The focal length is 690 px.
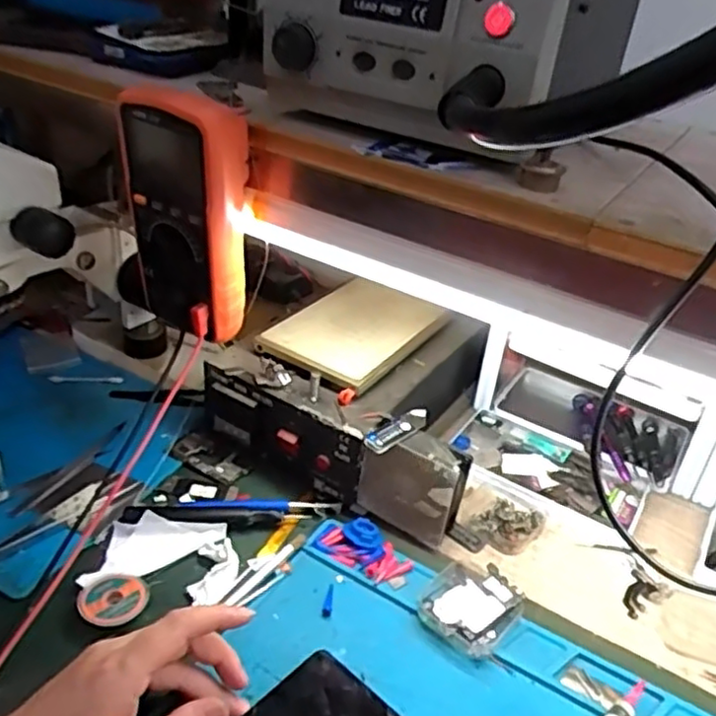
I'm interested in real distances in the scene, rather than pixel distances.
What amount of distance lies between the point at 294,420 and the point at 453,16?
32.1cm

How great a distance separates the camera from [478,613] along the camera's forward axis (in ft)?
1.621

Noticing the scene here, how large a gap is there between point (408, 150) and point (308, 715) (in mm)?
360

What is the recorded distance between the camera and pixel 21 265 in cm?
51.4

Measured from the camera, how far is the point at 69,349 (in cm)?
74.5

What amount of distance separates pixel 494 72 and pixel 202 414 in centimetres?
42.5

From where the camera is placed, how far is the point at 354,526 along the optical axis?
55.8 cm

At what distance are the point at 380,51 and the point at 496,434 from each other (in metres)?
0.409

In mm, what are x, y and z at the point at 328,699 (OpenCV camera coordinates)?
(-18, 213, 430)

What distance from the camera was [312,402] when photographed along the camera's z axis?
1.883 feet

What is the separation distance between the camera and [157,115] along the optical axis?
0.459m

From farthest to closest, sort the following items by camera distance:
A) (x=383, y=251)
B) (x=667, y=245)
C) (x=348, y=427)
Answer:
1. (x=348, y=427)
2. (x=383, y=251)
3. (x=667, y=245)

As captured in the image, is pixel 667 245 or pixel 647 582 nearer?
pixel 667 245

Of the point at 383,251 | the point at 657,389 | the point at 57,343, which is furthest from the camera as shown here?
the point at 57,343

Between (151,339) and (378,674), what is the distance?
41.3 centimetres

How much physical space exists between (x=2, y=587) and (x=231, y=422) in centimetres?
21.2

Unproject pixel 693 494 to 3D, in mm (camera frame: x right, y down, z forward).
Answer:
(309, 126, 634)

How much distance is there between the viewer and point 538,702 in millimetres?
455

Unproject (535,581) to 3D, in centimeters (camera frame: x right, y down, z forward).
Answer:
(14.1, 17.9, 55.1)

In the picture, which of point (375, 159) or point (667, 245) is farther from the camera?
point (375, 159)

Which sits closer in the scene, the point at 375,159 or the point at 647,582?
the point at 375,159

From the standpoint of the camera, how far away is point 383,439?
524mm

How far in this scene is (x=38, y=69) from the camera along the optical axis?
0.574m
